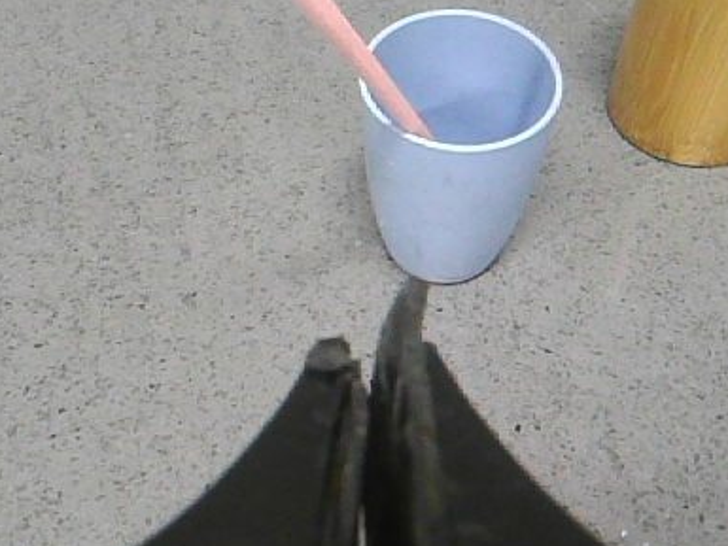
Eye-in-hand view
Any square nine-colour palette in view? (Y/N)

N

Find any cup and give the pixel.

<458, 172>

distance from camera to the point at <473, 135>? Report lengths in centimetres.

about 41.3 cm

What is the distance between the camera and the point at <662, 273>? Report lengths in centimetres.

about 42.5 cm

